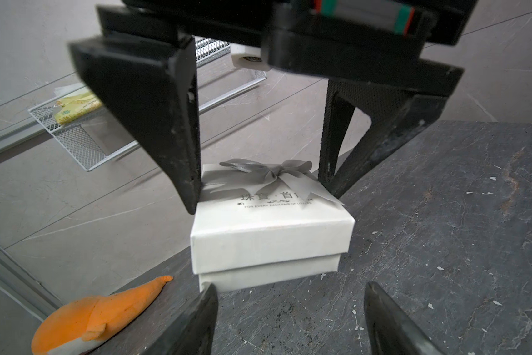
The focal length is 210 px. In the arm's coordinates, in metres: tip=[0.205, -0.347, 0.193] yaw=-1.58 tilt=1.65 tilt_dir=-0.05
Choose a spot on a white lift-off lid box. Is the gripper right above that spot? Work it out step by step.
White lift-off lid box: at (270, 234)
Where the gripper would land: (290, 298)
Gap right in the image ~ 0.002 m
Gap up in the image ~ 0.008 m
Image right, in the arm's axes = (cos(yaw), sin(yaw)) = (cos(-1.58), sin(-1.58)) = (-0.009, -1.000)
Image up, in the arm's axes = (-sin(yaw), cos(yaw)) = (1.000, -0.009)
Move = gap right * image right + gap up * image up = 0.002 * (-0.009, -1.000) + 0.008 * (1.000, -0.009) = (0.008, -0.002) m
Target = tip + move = (0.205, -0.347) + (0.008, -0.002) = (0.213, -0.349) m
Length of the move = sqrt(0.008**2 + (-0.002)**2) = 0.008 m
Lined up (within 0.02 m)? 0.008 < 0.02, so yes
